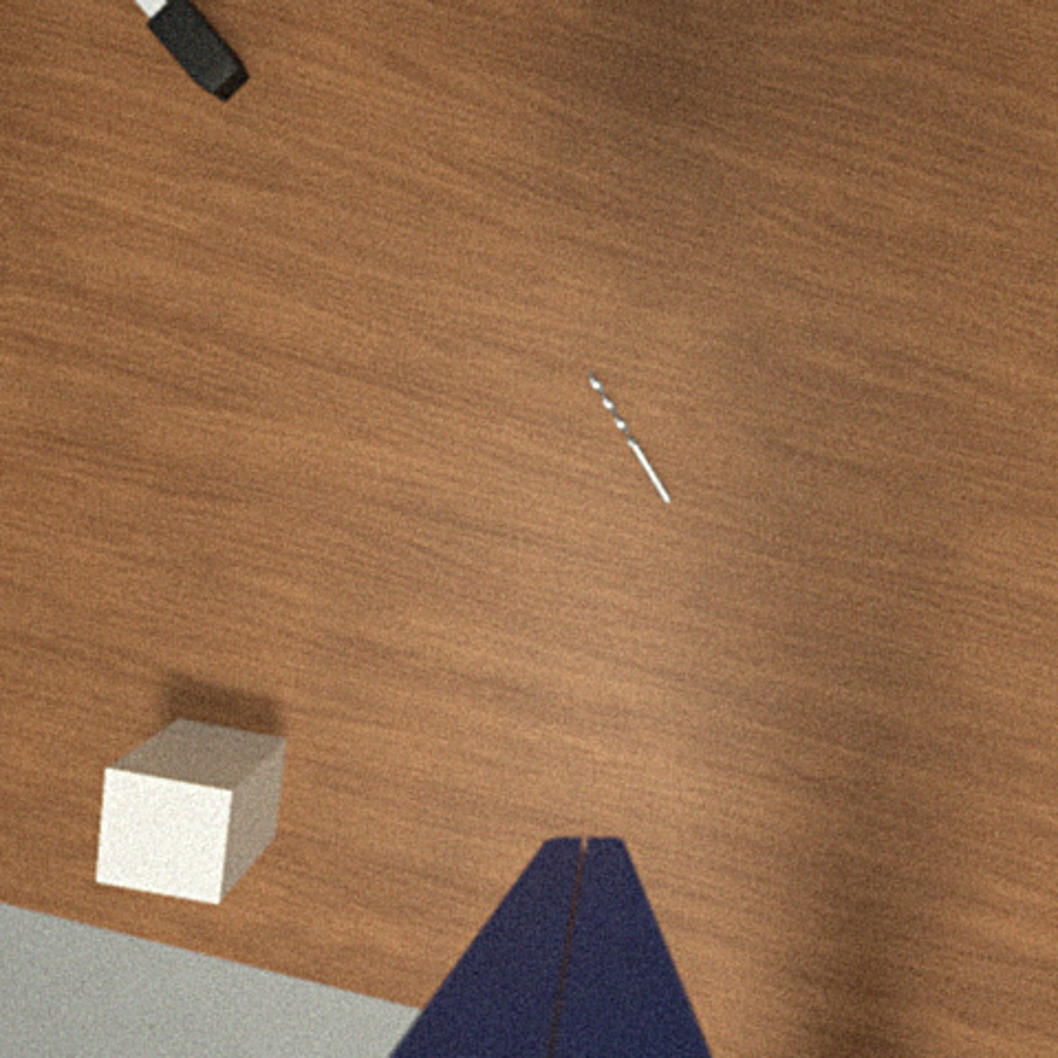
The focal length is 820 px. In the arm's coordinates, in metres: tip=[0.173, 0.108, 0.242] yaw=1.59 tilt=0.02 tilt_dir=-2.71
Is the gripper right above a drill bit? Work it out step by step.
Drill bit: pixel (631, 439)
Where the gripper would land: (634, 545)
Gap right in the image: about -0.001 m
Gap up in the image: about 0.044 m
Image right, in the arm's axes = (cos(yaw), sin(yaw)) = (cos(1.59), sin(1.59)) = (-0.019, 1.000)
Image up, in the arm's axes = (-sin(yaw), cos(yaw)) = (-1.000, -0.019)
Move = gap right * image right + gap up * image up = -0.001 * (-0.019, 1.000) + 0.044 * (-1.000, -0.019) = (-0.044, -0.002) m
New position = tip + move = (0.173, 0.108) + (-0.044, -0.002) = (0.129, 0.106) m
Distance to move = sqrt((-0.044)^2 + (-0.002)^2) = 0.044 m
Lined up (within 0.02 m)? 0.044 >= 0.02, so no
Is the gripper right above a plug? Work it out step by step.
Plug: pixel (197, 47)
Where the gripper would land: (634, 545)
Gap right in the image: about -0.157 m
Gap up in the image: about 0.188 m
Image right, in the arm's axes = (cos(yaw), sin(yaw)) = (cos(1.59), sin(1.59)) = (-0.019, 1.000)
Image up, in the arm's axes = (-sin(yaw), cos(yaw)) = (-1.000, -0.019)
Move = gap right * image right + gap up * image up = -0.157 * (-0.019, 1.000) + 0.188 * (-1.000, -0.019) = (-0.185, -0.161) m
New position = tip + move = (0.173, 0.108) + (-0.185, -0.161) = (-0.012, -0.053) m
Distance to move = sqrt((-0.185)^2 + (-0.161)^2) = 0.245 m
Lined up (within 0.02 m)? 0.245 >= 0.02, so no
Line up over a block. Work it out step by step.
Block: pixel (190, 810)
Where the gripper would land: (634, 545)
Gap right in the image: about -0.168 m
Gap up in the image: about -0.092 m
Image right, in the arm's axes = (cos(yaw), sin(yaw)) = (cos(1.59), sin(1.59)) = (-0.019, 1.000)
Image up, in the arm's axes = (-sin(yaw), cos(yaw)) = (-1.000, -0.019)
Move = gap right * image right + gap up * image up = -0.168 * (-0.019, 1.000) + (-0.092) * (-1.000, -0.019) = (0.095, -0.166) m
New position = tip + move = (0.173, 0.108) + (0.095, -0.166) = (0.268, -0.058) m
Distance to move = sqrt(0.095^2 + (-0.166)^2) = 0.191 m
Lined up already (within 0.02 m)? 0.191 >= 0.02, so no
